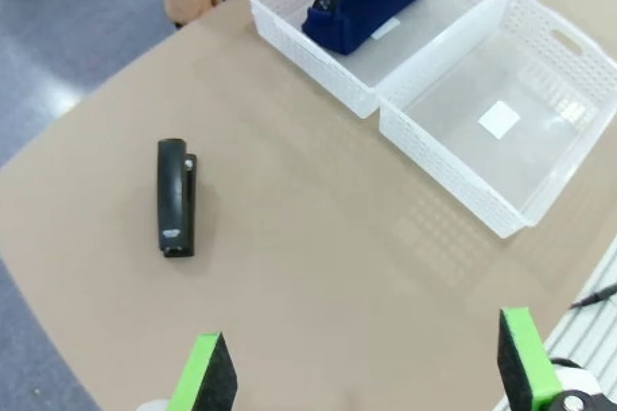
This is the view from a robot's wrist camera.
From one end to the other, the black stapler is roughly 12.0 centimetres.
